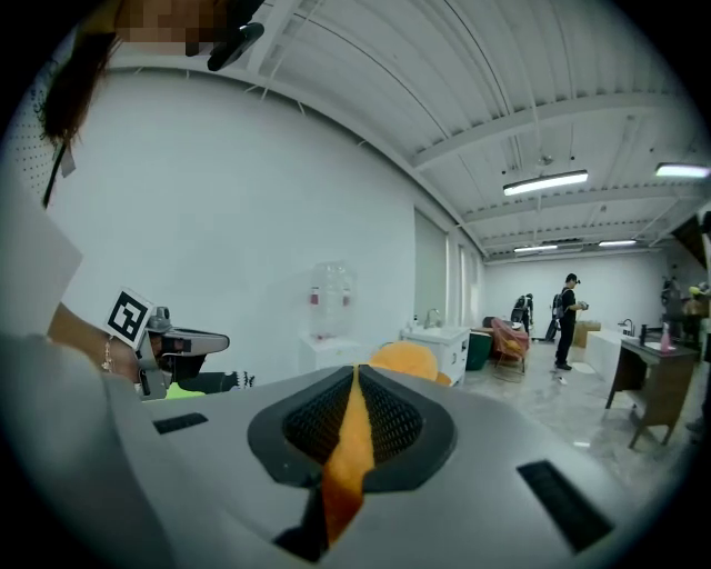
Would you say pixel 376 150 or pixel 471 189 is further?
pixel 471 189

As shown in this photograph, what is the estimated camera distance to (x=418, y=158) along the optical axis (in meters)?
1.661

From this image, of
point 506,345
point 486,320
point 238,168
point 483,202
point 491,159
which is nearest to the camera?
point 238,168

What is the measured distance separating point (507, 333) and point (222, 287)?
355.2 cm

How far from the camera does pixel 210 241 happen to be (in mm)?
736

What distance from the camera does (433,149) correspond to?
1500 millimetres

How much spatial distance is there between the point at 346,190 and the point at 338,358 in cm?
130.3

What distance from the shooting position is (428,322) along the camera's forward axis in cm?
202.2

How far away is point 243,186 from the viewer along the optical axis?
838mm

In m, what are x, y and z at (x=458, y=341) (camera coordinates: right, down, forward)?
(1.120, 0.617, 1.629)

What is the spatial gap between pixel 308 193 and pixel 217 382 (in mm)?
1321

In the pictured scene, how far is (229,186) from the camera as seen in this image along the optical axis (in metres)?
0.783

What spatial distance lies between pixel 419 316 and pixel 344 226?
5.378 ft

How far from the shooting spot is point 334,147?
1271mm

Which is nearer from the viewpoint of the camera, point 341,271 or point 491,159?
point 341,271

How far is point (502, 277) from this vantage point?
4047 millimetres

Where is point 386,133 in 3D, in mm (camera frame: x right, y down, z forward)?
(320, -1609, 1416)

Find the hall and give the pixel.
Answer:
[567, 316]
